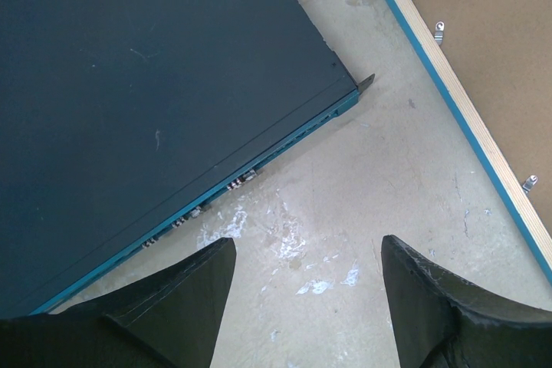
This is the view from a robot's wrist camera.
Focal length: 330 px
1. What's the approach distance from the fingertips to the brown board at (x=544, y=55)?
24.2 centimetres.
2. quick check: the brown board at (x=544, y=55) left or right of the tool tip
Right.
3. What distance lies between the metal clip at (x=441, y=23) and the tips of the gripper?
29.6 centimetres.
